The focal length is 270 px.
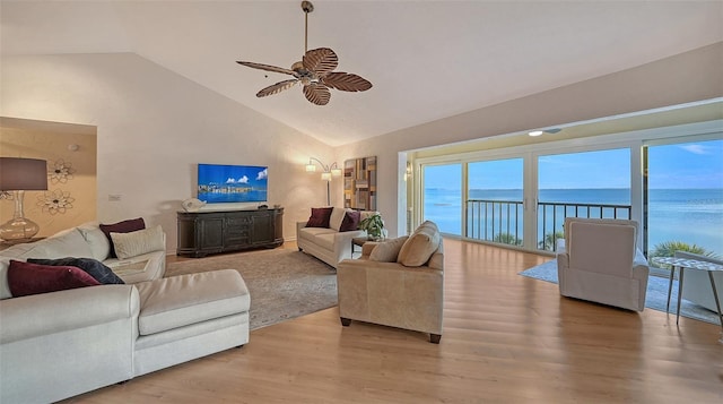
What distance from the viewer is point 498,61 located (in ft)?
9.72

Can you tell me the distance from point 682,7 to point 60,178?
8656mm

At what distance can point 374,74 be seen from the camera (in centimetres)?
371

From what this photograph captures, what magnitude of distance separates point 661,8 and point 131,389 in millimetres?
4592

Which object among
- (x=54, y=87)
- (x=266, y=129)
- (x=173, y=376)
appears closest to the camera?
(x=173, y=376)

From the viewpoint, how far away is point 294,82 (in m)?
2.74

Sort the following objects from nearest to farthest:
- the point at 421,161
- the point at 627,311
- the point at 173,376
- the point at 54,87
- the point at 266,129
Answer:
1. the point at 173,376
2. the point at 627,311
3. the point at 54,87
4. the point at 266,129
5. the point at 421,161

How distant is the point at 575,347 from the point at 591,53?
2.66 meters

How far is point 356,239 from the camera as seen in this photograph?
4051 millimetres

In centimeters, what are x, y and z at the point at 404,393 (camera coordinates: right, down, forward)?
(26, 115, 165)

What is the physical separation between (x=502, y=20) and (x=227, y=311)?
3.37m

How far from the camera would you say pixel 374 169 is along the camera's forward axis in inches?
233

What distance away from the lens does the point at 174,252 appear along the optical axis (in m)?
5.20

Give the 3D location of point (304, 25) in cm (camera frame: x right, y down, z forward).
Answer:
(-66, -205, 317)

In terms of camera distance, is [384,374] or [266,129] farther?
[266,129]

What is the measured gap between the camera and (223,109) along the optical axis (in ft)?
18.4

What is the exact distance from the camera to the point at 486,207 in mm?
6145

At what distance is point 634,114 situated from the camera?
2758 millimetres

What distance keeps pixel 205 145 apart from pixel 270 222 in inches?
78.5

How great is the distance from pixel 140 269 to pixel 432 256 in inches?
114

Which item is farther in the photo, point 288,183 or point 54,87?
point 288,183

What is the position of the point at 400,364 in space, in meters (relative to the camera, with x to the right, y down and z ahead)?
(0.27, 1.15, 1.92)

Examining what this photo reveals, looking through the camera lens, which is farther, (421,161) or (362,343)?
(421,161)
